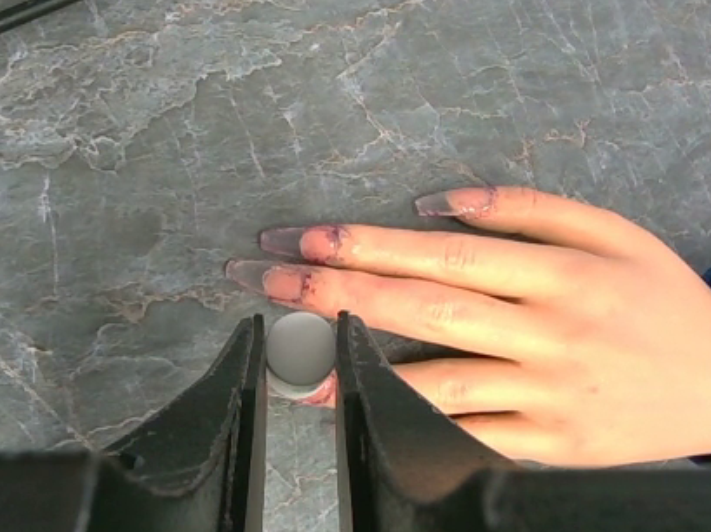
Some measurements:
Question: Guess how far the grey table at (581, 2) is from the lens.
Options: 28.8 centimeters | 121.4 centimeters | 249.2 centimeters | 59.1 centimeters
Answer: 28.8 centimeters

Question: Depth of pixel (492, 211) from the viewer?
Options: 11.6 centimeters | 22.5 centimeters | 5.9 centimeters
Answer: 22.5 centimeters

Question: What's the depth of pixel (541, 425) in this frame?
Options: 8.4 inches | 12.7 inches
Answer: 8.4 inches

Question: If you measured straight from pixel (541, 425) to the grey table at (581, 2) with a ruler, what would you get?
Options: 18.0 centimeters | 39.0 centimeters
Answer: 18.0 centimeters

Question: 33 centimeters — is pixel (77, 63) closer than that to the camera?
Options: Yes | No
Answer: Yes

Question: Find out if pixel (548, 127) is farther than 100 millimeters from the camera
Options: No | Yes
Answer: Yes

